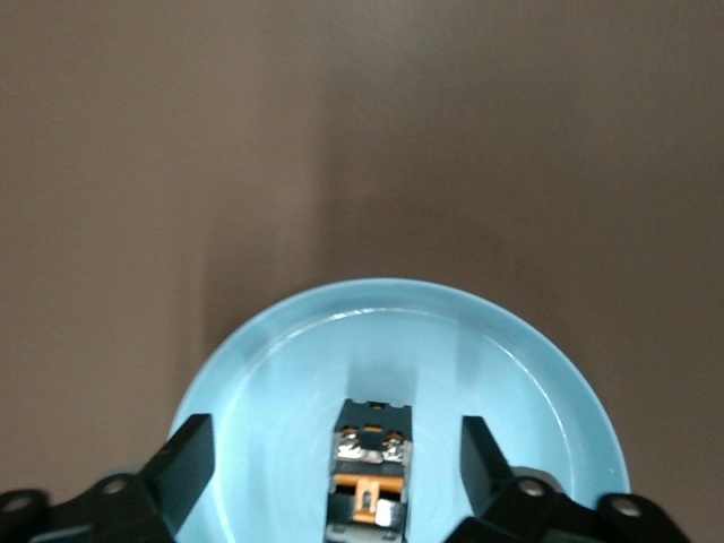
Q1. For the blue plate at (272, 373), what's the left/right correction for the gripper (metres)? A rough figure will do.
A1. left 0.03 m

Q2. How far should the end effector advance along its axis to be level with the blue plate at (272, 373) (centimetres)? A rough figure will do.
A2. 3 cm

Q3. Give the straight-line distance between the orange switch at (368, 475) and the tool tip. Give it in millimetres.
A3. 18 mm

